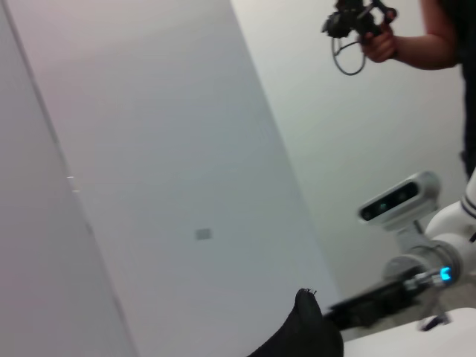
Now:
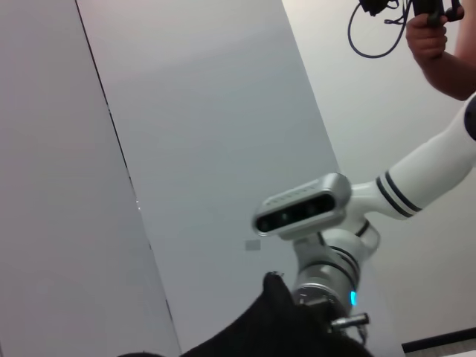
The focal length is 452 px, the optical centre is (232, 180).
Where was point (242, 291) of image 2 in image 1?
[194, 281]
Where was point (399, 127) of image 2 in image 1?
[335, 97]
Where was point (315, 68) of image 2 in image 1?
[252, 38]
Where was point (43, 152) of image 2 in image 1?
out of view
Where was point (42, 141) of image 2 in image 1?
out of view
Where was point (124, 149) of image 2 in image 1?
[58, 141]
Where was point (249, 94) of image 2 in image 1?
[191, 78]
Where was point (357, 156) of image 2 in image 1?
[296, 128]
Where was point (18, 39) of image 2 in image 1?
out of view
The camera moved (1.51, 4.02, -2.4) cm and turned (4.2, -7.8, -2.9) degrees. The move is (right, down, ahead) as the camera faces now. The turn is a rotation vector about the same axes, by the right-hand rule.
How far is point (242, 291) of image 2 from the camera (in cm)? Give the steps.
Match in image 1: (194, 281)
Lens distortion: small
With the camera's turn undone = (194, 281) rotated by (-4.2, 7.8, 2.9) degrees = (250, 316)
Shift in y = 316 - 291 = 25 px
Pixels from centre = 316 - 180 = 136 px
Depth = (focal length * move down - pixels from centre * move ahead) / shift = (452 * 4.02 - 136 * (-2.4)) / 25 = (1817.04 - (-326.4)) / 25 = 2143.44 / 25 = 85.7 cm
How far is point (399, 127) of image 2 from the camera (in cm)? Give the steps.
Match in image 1: (335, 97)
Lens distortion: small
With the camera's turn undone = (335, 97) rotated by (-4.2, 7.8, 2.9) degrees = (404, 135)
Shift in y = 135 - 127 = 8 px, too small to triangulate
Depth by eye ≈ 206.0 cm
